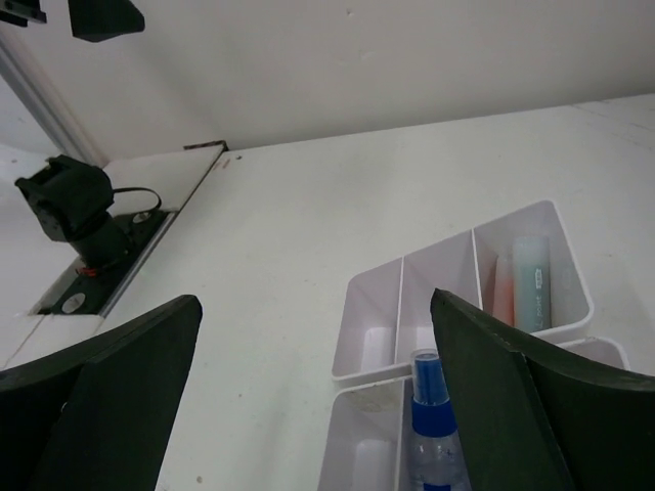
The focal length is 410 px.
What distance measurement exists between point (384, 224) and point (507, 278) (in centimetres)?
21.8

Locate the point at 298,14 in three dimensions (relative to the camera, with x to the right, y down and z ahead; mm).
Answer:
(-45, -339, 582)

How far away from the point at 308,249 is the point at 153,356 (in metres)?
0.371

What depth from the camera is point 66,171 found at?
1.555 feet

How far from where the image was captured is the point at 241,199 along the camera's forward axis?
60.0cm

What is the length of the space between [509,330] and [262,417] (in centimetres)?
28.1

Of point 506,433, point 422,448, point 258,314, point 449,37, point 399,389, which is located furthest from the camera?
point 449,37

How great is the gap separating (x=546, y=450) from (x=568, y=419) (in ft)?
0.036

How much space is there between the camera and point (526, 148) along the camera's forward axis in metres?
0.514

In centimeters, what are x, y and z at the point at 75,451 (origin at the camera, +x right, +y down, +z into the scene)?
(-4.9, 3.9, 7.7)

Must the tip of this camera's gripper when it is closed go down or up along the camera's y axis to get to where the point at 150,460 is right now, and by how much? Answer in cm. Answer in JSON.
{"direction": "down", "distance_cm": 3.8}

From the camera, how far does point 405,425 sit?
214mm

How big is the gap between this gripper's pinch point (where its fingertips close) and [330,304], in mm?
261

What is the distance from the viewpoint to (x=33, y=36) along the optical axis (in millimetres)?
677

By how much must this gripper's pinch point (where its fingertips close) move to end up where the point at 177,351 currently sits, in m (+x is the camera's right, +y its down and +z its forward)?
(-0.042, 0.013, -0.023)

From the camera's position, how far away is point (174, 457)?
32.8 centimetres

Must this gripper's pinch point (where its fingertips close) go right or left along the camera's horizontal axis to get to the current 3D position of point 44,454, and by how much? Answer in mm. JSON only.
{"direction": "left", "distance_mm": 44}

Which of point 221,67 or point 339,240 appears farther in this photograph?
point 221,67

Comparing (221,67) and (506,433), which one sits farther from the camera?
(221,67)

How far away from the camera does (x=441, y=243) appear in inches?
11.36

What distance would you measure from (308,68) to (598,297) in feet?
1.671

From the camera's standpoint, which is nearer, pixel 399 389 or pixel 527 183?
pixel 399 389

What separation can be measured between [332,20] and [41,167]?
1.413ft

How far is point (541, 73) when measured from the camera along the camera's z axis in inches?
22.60

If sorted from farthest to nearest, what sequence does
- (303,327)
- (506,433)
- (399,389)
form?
(303,327) > (399,389) > (506,433)

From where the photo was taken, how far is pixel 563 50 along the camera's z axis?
0.551m

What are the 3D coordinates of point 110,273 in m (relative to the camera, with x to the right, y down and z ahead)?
(-0.292, 0.033, 0.534)
